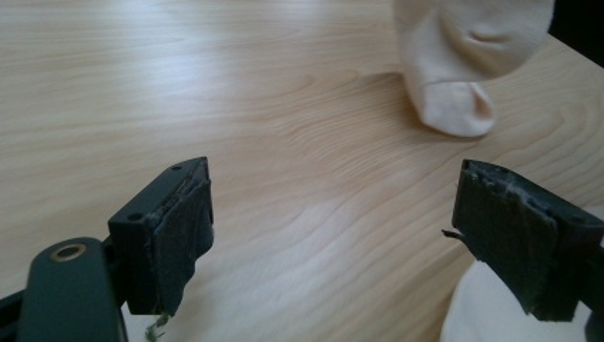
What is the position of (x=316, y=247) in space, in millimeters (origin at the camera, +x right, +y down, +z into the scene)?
(7, 34, 141)

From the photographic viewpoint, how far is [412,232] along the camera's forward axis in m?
0.159

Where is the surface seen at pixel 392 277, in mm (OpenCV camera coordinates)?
(41, 48, 141)

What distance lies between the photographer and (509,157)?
22.2 centimetres

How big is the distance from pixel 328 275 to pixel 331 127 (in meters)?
0.095

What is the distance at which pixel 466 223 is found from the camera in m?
0.092

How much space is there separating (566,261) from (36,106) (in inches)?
8.32

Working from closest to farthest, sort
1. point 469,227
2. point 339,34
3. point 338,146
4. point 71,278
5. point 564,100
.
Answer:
1. point 71,278
2. point 469,227
3. point 338,146
4. point 339,34
5. point 564,100

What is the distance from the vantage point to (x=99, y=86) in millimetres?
169

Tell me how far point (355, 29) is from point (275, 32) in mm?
85

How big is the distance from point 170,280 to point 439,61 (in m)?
0.192

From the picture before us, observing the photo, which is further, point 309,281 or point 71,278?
point 309,281

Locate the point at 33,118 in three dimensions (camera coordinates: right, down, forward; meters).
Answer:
(-0.128, -0.025, 0.146)

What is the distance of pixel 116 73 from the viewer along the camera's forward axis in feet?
0.586

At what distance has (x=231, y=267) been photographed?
126 millimetres

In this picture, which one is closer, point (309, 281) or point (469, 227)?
point (469, 227)

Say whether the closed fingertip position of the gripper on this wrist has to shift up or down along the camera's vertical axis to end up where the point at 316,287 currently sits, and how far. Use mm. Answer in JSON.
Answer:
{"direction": "down", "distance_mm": 41}

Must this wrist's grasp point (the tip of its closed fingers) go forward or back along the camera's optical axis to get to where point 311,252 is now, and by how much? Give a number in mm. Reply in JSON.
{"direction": "forward", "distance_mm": 25}

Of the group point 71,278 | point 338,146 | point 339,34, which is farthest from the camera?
point 339,34

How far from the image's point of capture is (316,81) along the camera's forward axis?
0.222 meters

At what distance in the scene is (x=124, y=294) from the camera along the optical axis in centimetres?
6.4

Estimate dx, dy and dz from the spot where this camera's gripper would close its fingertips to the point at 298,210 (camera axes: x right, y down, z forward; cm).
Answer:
(-1.1, 1.1, 3.7)

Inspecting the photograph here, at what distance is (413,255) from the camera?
15.0 cm

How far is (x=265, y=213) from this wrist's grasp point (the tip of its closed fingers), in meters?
0.043

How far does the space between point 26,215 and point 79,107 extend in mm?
63

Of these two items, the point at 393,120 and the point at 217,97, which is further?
the point at 393,120

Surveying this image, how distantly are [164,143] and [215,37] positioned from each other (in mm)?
109
